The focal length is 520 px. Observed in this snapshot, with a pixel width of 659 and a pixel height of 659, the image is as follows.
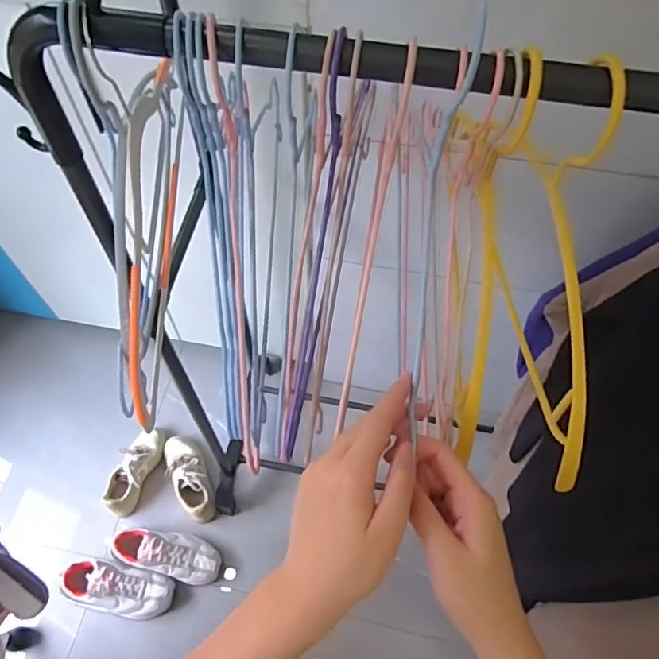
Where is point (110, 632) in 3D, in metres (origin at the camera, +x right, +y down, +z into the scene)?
(-0.525, 0.720, 1.204)

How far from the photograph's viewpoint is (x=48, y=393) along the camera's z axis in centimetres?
215.9

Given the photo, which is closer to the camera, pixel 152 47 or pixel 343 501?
pixel 343 501

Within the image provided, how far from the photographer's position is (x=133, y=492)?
52.79 inches

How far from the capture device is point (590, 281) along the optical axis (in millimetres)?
762

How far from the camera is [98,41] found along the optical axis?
0.325 metres

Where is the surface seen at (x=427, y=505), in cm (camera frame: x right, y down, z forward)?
(5.6, 10.4, 31.1)

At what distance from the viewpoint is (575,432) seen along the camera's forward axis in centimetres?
36.1

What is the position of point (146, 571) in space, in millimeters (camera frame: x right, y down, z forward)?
(-446, 584, 1229)

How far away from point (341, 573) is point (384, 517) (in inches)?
1.53

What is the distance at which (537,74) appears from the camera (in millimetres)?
301

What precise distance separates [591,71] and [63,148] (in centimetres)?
39.5

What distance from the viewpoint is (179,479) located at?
1.317 metres

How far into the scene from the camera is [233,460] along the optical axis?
1.295 metres

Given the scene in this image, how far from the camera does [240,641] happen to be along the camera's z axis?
1.003ft

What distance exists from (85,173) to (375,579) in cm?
40.6

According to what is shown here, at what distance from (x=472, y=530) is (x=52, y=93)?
1.408 ft

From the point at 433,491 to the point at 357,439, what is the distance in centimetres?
6.2

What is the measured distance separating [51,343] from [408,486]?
1996mm
